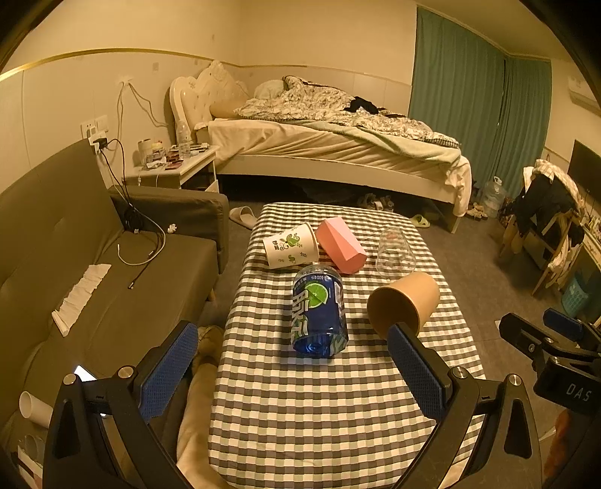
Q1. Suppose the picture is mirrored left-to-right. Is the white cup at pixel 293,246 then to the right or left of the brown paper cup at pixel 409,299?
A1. right

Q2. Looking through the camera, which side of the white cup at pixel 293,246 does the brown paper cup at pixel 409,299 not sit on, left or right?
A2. left

